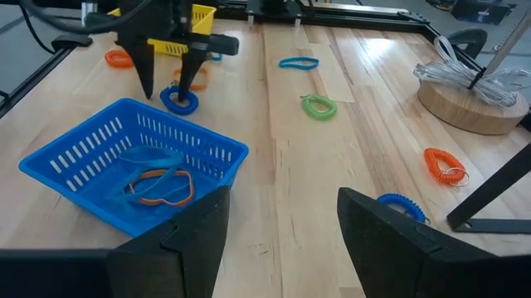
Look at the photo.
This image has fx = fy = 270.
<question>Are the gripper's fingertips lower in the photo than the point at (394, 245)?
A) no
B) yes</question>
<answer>A) no</answer>
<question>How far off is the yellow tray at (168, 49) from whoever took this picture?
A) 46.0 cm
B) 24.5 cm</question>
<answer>A) 46.0 cm</answer>
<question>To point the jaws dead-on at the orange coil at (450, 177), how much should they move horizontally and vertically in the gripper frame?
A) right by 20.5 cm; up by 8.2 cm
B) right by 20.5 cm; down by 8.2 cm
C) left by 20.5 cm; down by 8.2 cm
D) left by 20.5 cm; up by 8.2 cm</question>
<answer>B) right by 20.5 cm; down by 8.2 cm</answer>
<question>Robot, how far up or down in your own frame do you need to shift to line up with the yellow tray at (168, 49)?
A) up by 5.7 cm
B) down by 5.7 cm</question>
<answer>A) up by 5.7 cm</answer>
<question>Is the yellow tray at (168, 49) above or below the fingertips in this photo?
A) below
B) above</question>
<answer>B) above</answer>
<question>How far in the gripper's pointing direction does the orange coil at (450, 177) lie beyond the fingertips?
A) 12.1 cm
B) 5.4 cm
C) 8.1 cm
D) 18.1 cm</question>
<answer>D) 18.1 cm</answer>
